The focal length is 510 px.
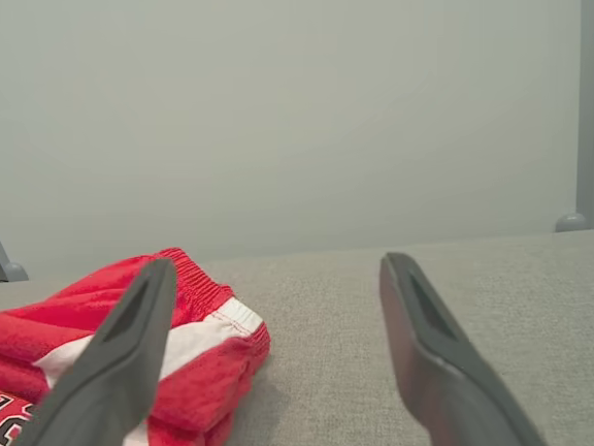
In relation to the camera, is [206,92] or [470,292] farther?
[206,92]

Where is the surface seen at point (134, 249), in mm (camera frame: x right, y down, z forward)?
(-274, 45, 845)

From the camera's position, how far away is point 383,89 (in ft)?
2.183

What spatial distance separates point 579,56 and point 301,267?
435 mm

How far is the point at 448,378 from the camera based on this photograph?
7.6cm

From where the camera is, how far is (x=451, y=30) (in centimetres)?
62.2

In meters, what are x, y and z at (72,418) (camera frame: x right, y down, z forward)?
(-0.030, 0.027, 0.067)

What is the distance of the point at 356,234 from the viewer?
2.492 feet

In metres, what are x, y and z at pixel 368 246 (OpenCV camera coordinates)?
(0.106, 0.035, 0.764)

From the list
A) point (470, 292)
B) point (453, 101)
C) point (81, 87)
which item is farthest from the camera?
point (81, 87)

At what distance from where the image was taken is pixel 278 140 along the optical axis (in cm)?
71.9

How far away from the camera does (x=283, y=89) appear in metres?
0.688

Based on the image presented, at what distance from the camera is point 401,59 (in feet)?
2.119

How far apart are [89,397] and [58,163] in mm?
822

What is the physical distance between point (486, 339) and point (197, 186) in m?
0.550

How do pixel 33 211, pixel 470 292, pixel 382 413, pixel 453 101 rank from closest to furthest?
pixel 382 413, pixel 470 292, pixel 453 101, pixel 33 211

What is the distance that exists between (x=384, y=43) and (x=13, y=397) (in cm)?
56.7

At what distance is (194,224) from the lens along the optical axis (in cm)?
80.5

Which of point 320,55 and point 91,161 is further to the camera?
point 91,161

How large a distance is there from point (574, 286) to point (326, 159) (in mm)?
420

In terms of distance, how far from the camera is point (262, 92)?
69.4cm

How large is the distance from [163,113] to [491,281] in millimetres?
531

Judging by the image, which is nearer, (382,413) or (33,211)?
(382,413)
